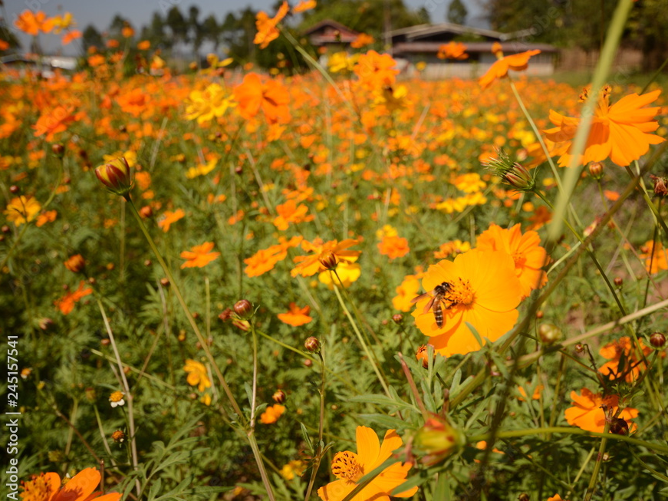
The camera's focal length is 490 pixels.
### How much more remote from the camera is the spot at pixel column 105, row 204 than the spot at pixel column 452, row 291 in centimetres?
53.3 centimetres.

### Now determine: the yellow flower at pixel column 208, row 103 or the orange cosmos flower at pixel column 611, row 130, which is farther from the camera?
It's the yellow flower.

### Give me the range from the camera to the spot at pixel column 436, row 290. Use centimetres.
26.1 centimetres.

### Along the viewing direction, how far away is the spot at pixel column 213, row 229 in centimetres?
About 60.9 centimetres from the camera.

